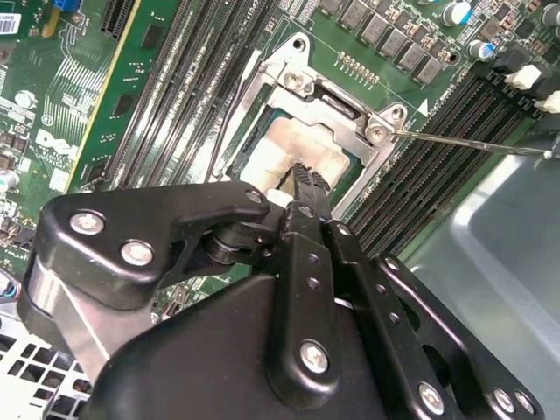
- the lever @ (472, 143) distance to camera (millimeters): 120
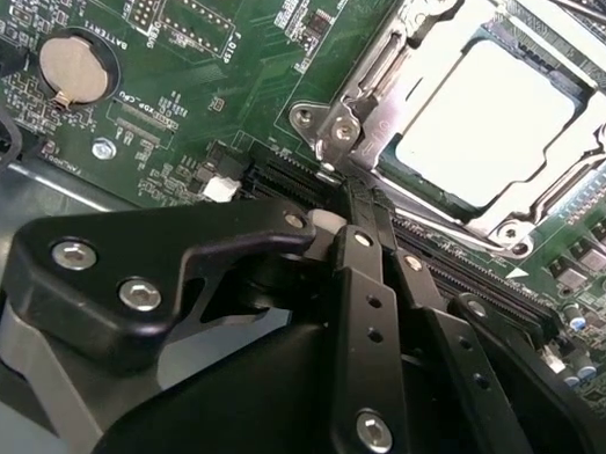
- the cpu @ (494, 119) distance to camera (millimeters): 134
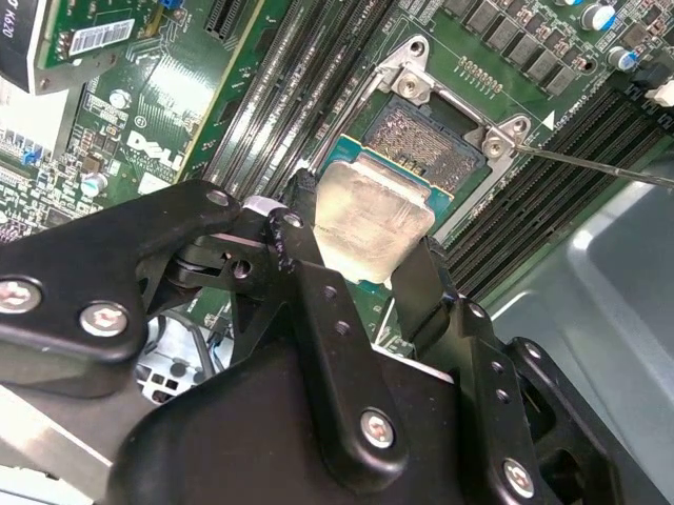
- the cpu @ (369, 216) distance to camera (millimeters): 145
